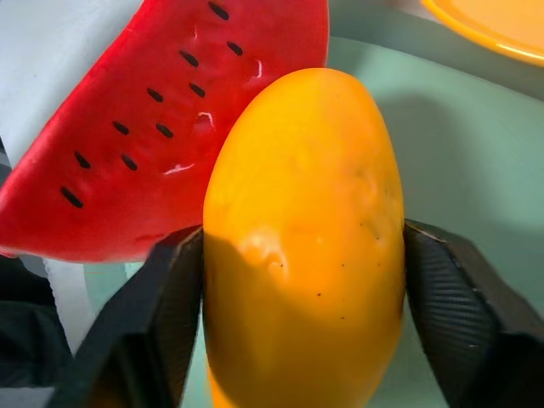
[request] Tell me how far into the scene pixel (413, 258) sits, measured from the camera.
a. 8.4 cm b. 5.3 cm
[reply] a
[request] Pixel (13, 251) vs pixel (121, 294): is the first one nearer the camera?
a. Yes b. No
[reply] b
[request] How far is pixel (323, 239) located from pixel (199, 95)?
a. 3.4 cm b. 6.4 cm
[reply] b
